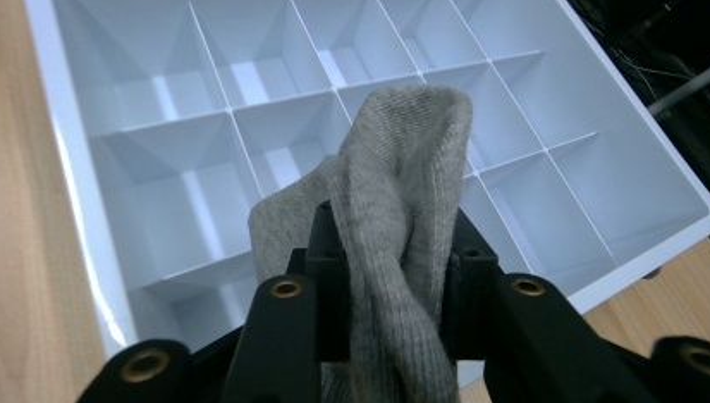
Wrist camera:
What distance is the surface at (435, 16) from the camera at? -> 28.2 cm
How far back from the lens is the surface at (564, 12)? -> 25.5 cm
Which one is less deep in the scene, the surface at (563, 314) or the surface at (446, 38)? -> The surface at (563, 314)
Which one is farther, camera-wise: the surface at (575, 217) or the surface at (631, 80)? -> The surface at (631, 80)
The surface at (310, 142) — depth? -> 25.0 cm
